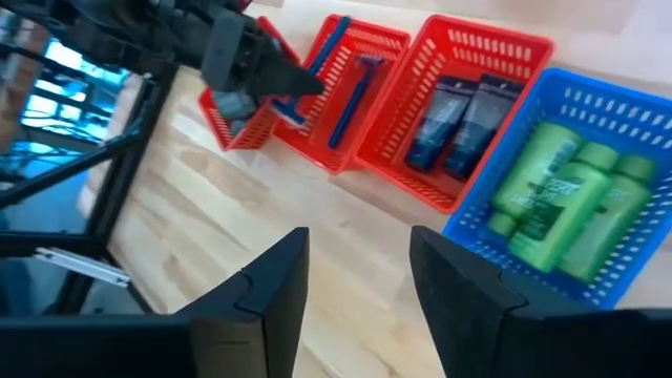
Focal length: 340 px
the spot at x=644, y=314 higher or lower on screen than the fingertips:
lower
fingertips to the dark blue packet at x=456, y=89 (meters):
0.274
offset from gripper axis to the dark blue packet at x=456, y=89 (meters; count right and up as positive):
0.109, 0.028
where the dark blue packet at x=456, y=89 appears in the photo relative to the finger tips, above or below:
above
